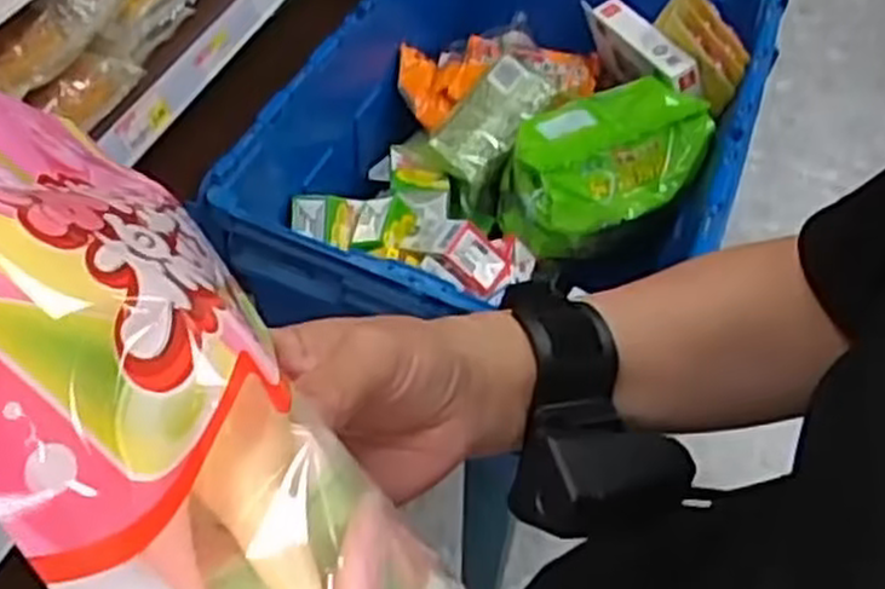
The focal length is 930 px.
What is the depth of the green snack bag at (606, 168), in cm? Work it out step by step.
Endpoints: (497, 215), (715, 128)
Actual size ≈ 24.1 cm
Size in pixels = √((715 - 497)² + (215 - 128)²) = 235 px
Depth = focal length · actual size / size in pixels = 930 · 24.1 / 235 = 95.4 cm
